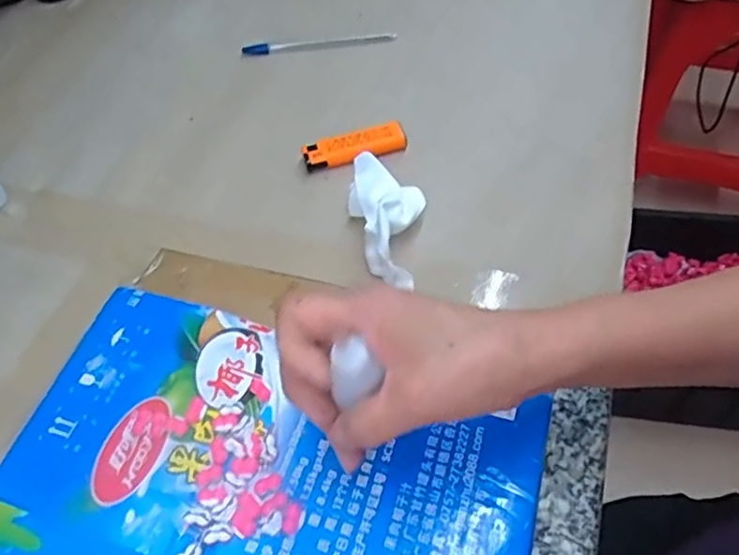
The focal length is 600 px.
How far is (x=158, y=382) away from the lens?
0.36 meters

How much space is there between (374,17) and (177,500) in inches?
18.39

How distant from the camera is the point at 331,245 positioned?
41.3 centimetres

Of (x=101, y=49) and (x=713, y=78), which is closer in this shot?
(x=101, y=49)

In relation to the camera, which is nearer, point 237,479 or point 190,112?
point 237,479

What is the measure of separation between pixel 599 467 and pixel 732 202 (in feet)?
3.86

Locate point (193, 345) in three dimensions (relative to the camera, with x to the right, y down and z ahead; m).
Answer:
(-0.111, 0.043, 0.378)

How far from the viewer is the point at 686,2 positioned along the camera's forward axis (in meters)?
1.01

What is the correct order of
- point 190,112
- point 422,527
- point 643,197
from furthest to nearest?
point 643,197 > point 190,112 > point 422,527

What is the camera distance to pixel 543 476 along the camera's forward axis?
0.33 metres

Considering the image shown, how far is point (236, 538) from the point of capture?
0.31 m

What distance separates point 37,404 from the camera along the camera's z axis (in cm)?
36.4

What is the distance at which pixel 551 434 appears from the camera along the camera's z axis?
339 mm

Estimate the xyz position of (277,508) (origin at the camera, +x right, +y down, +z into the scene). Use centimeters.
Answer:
(-4.8, 12.0, 31.1)

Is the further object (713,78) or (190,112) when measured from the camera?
(713,78)

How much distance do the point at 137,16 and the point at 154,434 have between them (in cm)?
45.7

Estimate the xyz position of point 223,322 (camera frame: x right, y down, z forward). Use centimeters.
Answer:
(-9.4, 2.9, 38.6)

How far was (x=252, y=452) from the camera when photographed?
12.92 inches

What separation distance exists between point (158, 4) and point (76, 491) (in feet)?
1.61

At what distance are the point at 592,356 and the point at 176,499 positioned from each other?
0.742 ft

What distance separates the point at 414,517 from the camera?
0.31m

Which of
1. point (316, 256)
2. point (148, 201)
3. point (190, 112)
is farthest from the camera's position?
point (190, 112)

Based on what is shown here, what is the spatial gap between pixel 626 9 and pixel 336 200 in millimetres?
322
